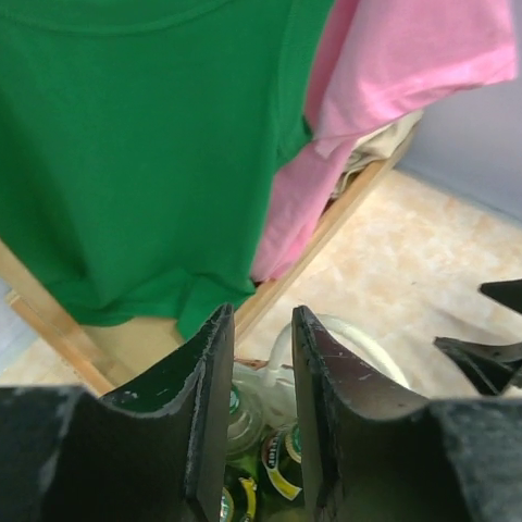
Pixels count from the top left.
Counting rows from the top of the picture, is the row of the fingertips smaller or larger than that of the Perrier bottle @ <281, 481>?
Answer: smaller
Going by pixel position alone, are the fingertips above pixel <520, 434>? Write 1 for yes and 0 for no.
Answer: 1
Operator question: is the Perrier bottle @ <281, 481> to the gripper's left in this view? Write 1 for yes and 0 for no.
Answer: 0
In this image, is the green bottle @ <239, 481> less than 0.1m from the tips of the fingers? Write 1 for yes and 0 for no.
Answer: 0
